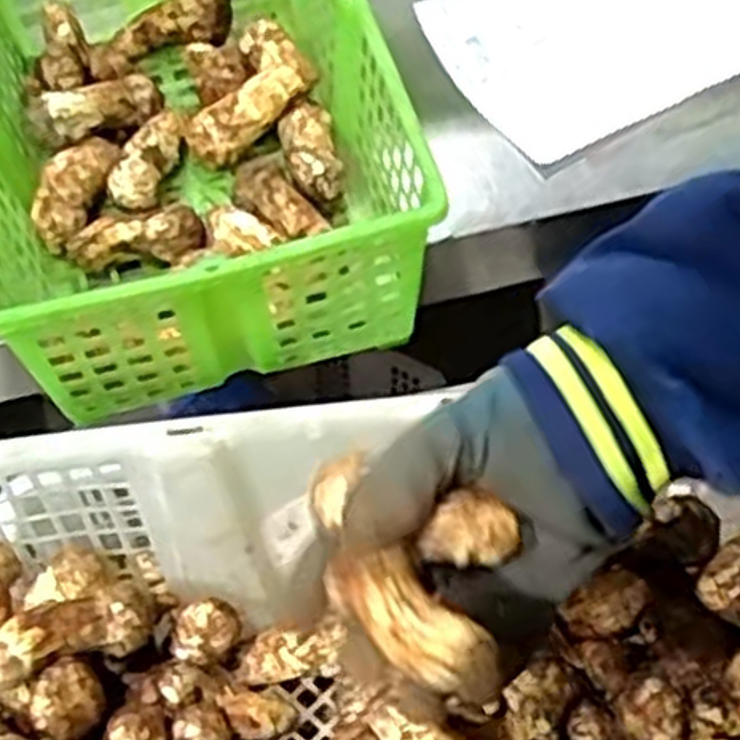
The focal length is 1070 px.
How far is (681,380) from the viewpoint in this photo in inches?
14.57

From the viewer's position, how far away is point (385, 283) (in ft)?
1.663

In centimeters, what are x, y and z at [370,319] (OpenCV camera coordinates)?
(0.0, -2.4, 52.6)

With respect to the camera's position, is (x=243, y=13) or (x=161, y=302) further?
(x=243, y=13)

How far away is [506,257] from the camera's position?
61.7 cm

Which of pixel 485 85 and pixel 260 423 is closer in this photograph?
pixel 260 423

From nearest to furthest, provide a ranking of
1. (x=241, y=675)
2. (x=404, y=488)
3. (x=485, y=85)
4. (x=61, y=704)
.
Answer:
(x=404, y=488), (x=61, y=704), (x=241, y=675), (x=485, y=85)

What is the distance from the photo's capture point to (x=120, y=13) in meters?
0.709

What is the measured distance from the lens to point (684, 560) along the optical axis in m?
0.498

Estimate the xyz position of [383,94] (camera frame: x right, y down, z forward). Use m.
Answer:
(0.006, -0.136, 0.537)

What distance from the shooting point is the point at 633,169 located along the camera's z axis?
0.612 meters

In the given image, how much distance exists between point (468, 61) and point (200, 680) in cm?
40.0

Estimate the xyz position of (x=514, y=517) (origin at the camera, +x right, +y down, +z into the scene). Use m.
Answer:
(0.055, 0.056, 0.406)

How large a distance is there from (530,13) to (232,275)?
1.122ft

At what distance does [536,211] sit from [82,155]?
10.09 inches

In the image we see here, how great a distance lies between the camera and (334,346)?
53.5cm

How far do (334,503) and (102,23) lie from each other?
453 millimetres

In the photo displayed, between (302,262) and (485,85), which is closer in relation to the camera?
(302,262)

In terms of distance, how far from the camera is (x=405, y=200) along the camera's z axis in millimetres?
522

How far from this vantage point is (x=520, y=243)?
2.001ft

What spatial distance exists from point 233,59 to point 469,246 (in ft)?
0.573

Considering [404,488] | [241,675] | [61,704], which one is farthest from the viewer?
[241,675]

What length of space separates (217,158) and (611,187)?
8.75 inches
